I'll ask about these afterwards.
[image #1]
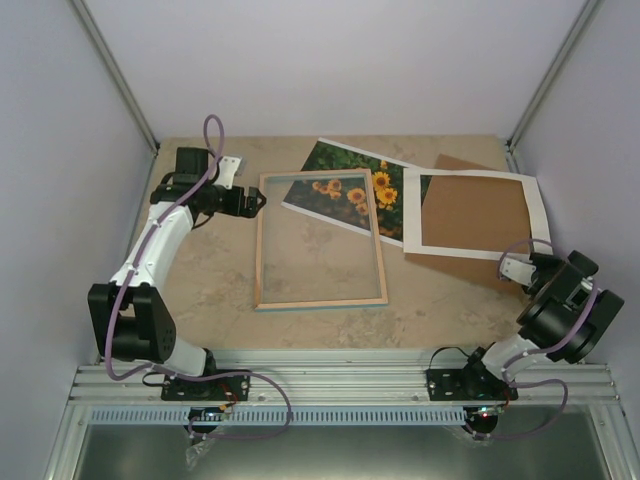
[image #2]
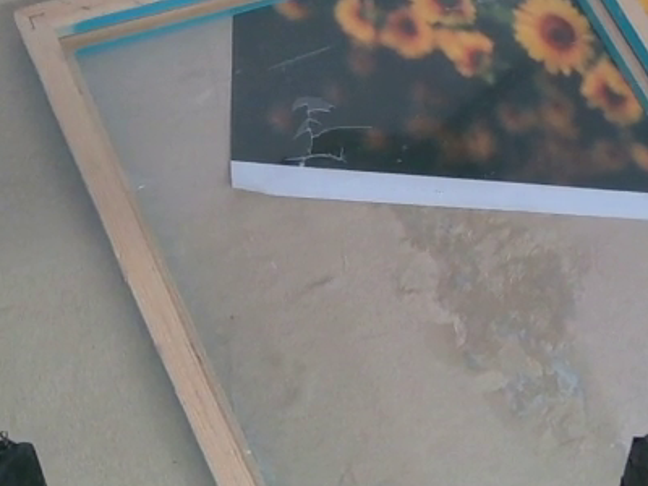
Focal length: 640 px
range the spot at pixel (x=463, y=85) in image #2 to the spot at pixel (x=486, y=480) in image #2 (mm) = 208
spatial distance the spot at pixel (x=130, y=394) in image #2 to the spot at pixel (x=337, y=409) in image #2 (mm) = 91
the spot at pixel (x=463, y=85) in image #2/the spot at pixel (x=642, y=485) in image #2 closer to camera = spot at pixel (x=642, y=485) in image #2
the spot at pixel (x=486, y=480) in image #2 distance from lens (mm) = 291
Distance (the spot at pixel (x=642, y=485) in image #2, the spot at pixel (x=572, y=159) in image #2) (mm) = 298
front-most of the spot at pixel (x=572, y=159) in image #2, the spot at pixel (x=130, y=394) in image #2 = spot at pixel (x=130, y=394) in image #2
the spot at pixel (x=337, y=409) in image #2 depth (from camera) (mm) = 284
